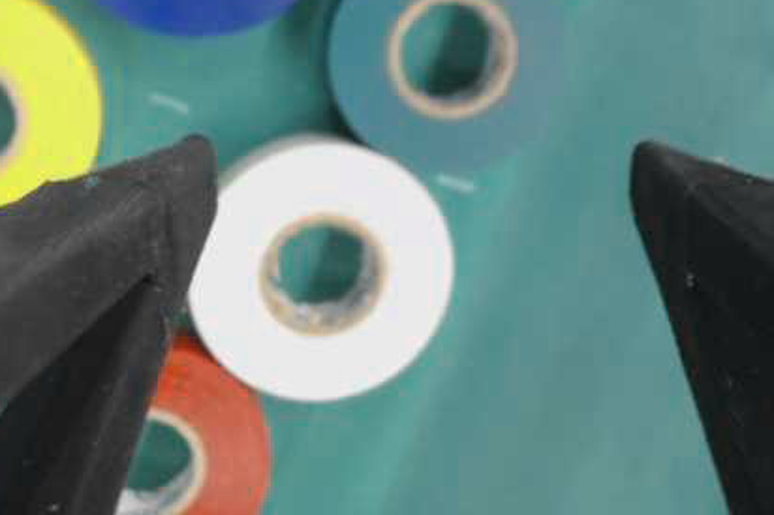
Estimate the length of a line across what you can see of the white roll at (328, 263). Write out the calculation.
Real size ≈ 7.8 cm
Endpoints: (289, 397), (363, 149)
Size in the image = √((363 − 289)² + (397 − 149)²) = 259 px
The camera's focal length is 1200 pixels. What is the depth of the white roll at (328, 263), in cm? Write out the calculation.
Distance from the camera = focal length × real size / size in the image = 1200 × 7.8 / 259 = 36.1 cm
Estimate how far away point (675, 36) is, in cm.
39.2
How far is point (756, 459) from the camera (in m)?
0.126
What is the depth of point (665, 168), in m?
0.140
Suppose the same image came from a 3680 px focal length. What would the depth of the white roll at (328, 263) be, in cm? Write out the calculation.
Distance from the camera = focal length × real size / size in the image = 3680 × 7.8 / 259 = 110.8 cm
